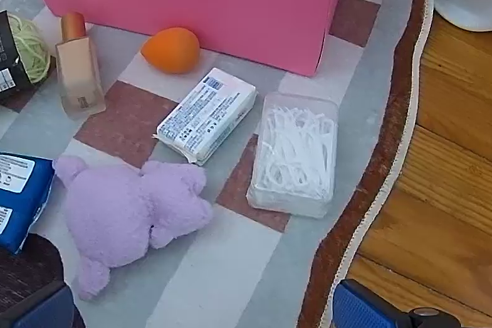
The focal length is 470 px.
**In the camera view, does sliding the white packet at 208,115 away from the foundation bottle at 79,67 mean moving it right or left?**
right

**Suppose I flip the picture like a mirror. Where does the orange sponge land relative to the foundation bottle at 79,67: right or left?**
left

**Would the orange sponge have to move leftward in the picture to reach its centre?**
no

